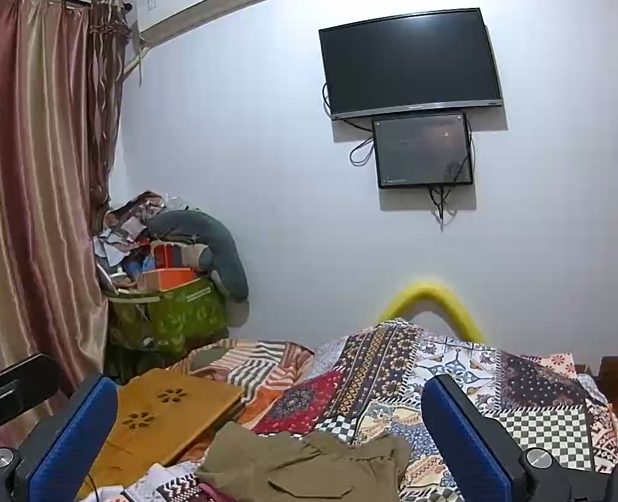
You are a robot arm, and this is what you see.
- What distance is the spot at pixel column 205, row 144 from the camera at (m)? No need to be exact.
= 1.9
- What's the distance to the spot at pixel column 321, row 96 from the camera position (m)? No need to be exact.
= 1.6
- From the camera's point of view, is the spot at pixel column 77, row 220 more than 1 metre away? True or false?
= true
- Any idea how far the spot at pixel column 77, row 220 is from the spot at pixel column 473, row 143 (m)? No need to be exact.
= 1.9
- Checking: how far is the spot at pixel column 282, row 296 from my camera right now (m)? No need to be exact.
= 1.9
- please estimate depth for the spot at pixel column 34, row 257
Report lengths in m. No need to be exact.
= 1.4
